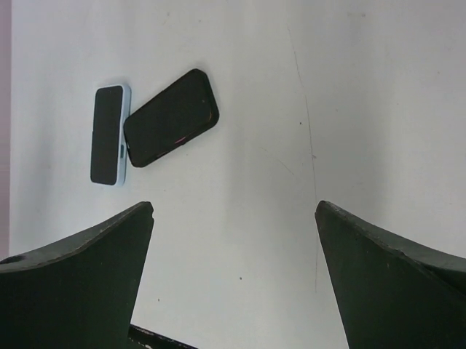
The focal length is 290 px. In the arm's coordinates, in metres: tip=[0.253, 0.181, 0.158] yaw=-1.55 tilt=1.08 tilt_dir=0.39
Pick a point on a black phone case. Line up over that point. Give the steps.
Black phone case: pixel (183, 110)
Going straight down, the gripper lands at: (318, 203)
Offset right in the image ≈ -0.153 m
Offset up in the image ≈ 0.109 m
Image right, in the arm's axes = (cos(yaw), sin(yaw)) = (cos(-1.55), sin(-1.55)) = (0.021, -1.000)
Image up, in the arm's axes = (-sin(yaw), cos(yaw)) = (1.000, 0.021)
Move = offset right · image right + offset up · image up = -0.153 · (0.021, -1.000) + 0.109 · (1.000, 0.021) = (0.106, 0.155) m
Goal = tip + move = (0.253, 0.181) + (0.106, 0.155) = (0.359, 0.336) m
Length of the move = √(0.106² + 0.155²) = 0.188 m
Lined up already (within 0.02 m)? 0.188 ≥ 0.02, so no
